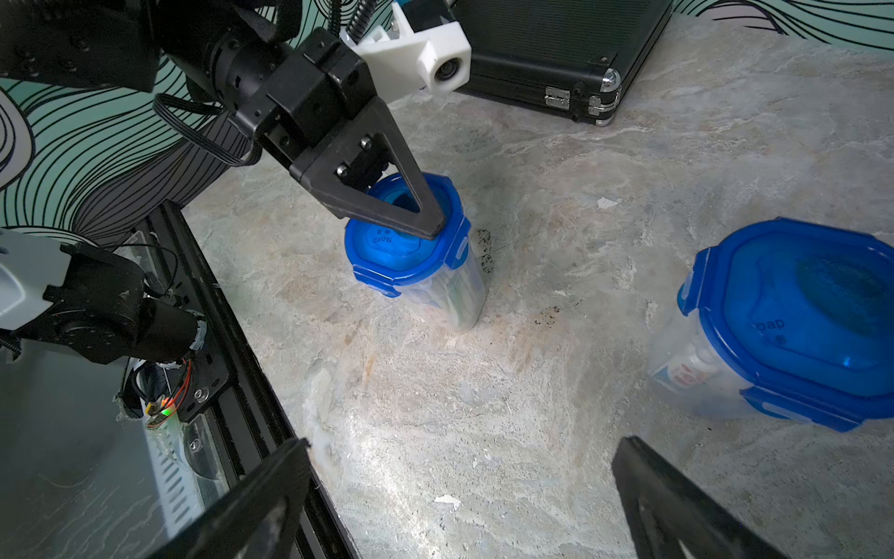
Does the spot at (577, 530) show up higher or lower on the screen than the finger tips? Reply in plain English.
The spot at (577, 530) is lower in the shot.

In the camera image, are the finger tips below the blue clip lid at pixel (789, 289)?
Yep.

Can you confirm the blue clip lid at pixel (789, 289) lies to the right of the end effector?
yep

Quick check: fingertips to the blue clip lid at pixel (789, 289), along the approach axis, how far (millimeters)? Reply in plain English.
The gripper's remaining advance to be level with the blue clip lid at pixel (789, 289) is 69 millimeters.

